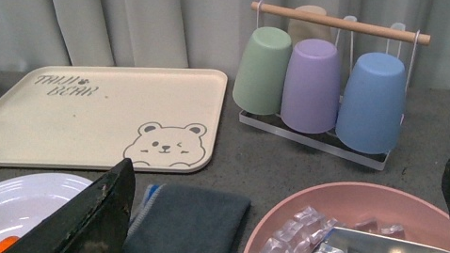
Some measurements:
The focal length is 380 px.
Teleop check — nudging the hand 0.45 m forward, would it still be short of the cup rack at (326, 141)? Answer yes or no. Answer: no
What is the depth gap between the gripper fingertips and the grey cloth at (179, 249), along the approach direction only? (in m) Answer: around 0.169 m
For the plate at (6, 209), give the up-or-down offset from the gripper's boresight in the wrist image. (in m) Answer: down 0.264 m
